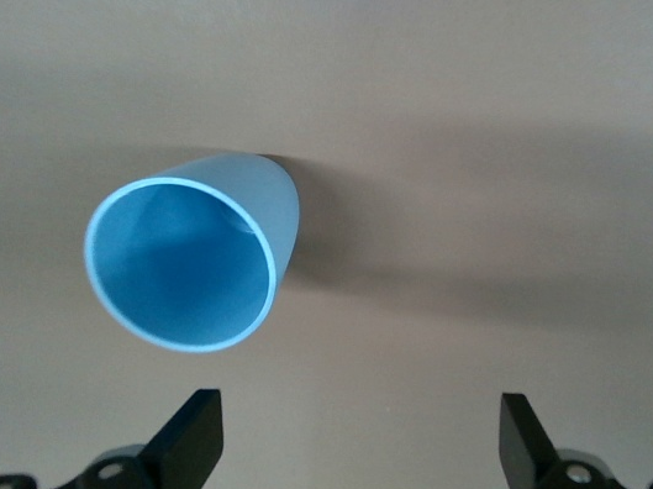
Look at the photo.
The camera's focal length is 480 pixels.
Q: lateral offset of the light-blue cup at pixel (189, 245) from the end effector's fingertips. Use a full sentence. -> Seen from the wrist camera, the light-blue cup at pixel (189, 245) is offset from the fingertips by 10 cm to the left.
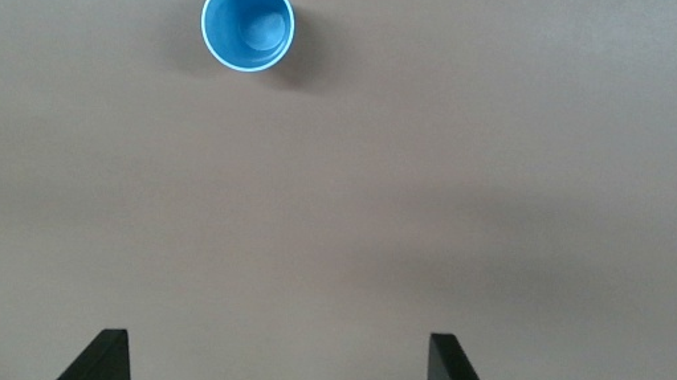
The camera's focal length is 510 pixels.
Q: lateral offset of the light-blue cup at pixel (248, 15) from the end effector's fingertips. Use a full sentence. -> Seen from the wrist camera, the light-blue cup at pixel (248, 15) is offset from the fingertips by 6 cm to the left.
